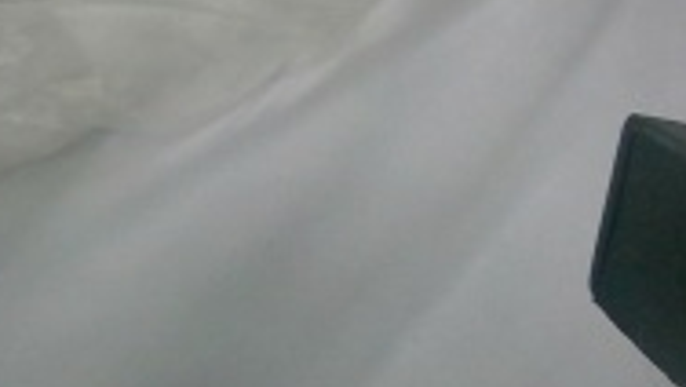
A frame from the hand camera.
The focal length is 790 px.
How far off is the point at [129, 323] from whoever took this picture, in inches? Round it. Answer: around 5 in
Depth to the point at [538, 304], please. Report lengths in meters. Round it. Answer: around 0.15 m
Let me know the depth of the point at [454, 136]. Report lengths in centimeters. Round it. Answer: around 17 cm
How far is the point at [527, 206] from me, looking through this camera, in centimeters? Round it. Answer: around 16 cm
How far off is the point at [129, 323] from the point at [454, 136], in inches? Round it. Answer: around 3 in
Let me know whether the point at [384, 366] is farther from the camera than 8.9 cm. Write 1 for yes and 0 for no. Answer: 1
